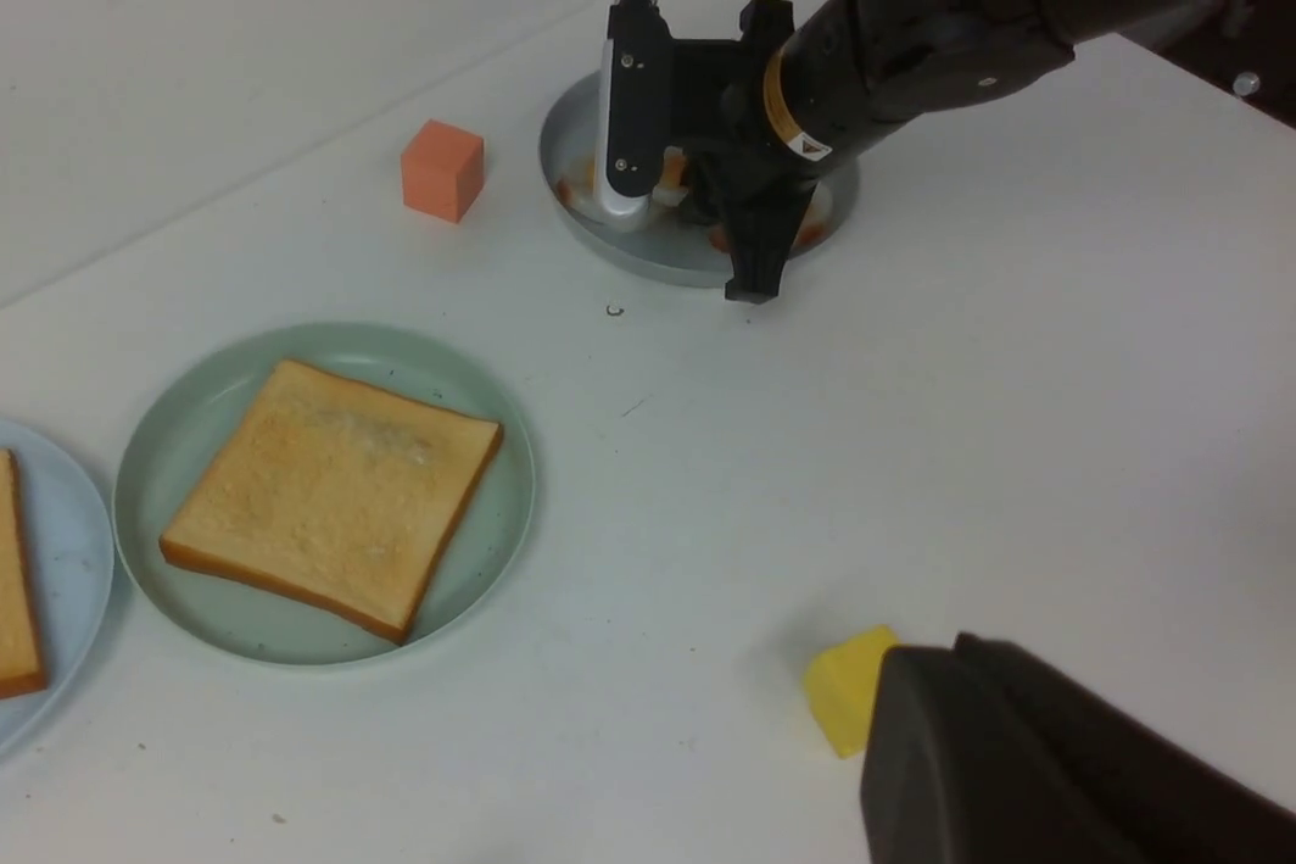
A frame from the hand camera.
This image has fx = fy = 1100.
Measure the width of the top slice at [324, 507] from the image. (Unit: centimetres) 11.4 cm
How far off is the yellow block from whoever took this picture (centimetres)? 44.1 cm
